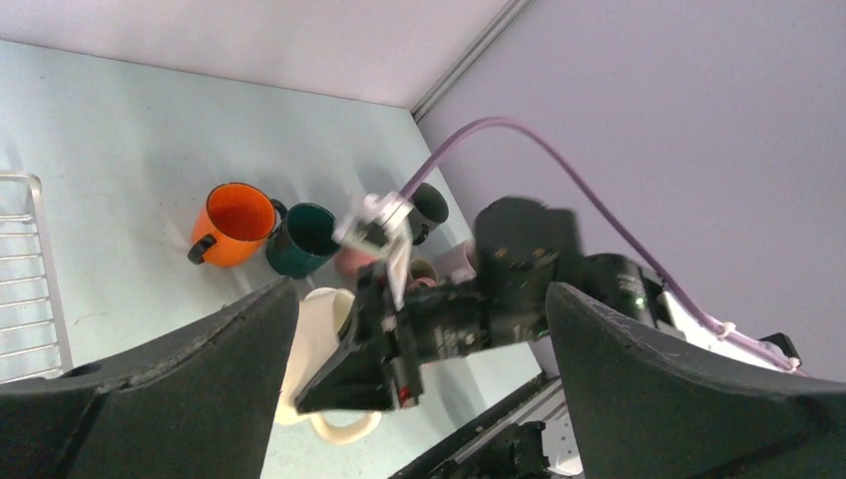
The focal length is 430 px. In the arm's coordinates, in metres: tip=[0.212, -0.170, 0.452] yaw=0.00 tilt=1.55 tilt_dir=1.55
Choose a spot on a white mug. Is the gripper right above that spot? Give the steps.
White mug: pixel (327, 303)
Spot straight below the gripper: (155, 475)
Gap right in the picture ≈ 0.052 m
Gap up in the picture ≈ 0.105 m
Picture right, in the arm's axes = (cos(yaw), sin(yaw)) = (cos(0.00), sin(0.00)) = (1.000, 0.000)
Picture up, in the arm's axes = (-sin(yaw), cos(yaw)) = (0.000, 1.000)
Move = gap right · picture right + gap up · picture up = 0.052 · (1.000, 0.000) + 0.105 · (0.000, 1.000) = (0.052, 0.105) m
Target = tip + move = (0.212, -0.170) + (0.052, 0.105) = (0.264, -0.065) m
Length of the move = √(0.052² + 0.105²) = 0.117 m
Lined up (within 0.02 m)? 0.117 ≥ 0.02, so no
